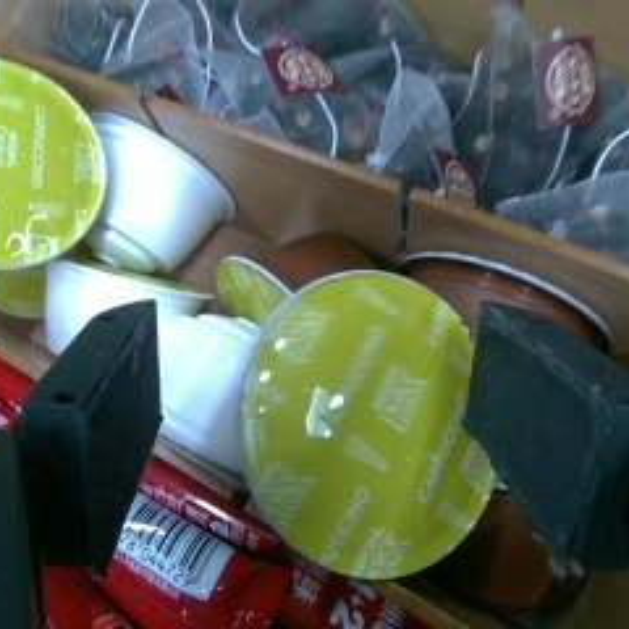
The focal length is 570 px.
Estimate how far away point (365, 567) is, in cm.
9.4
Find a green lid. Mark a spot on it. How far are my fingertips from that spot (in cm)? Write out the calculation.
Where the fingertips would meet: pixel (318, 352), depth ≈ 11.4 cm
Green lid: pixel (362, 420), depth ≈ 9.8 cm
Ahead = object depth - fingertip depth = 9.8 - 11.4 = -1.6 cm
Right of the fingertips ≈ 0.6 cm
Down from the fingertips ≈ 1.1 cm
Distance = √(ahead² + right² + down²) = √((-1.6)² + 0.6² + 1.1²) = 2.0 cm
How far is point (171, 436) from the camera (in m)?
0.129
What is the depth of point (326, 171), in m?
0.129
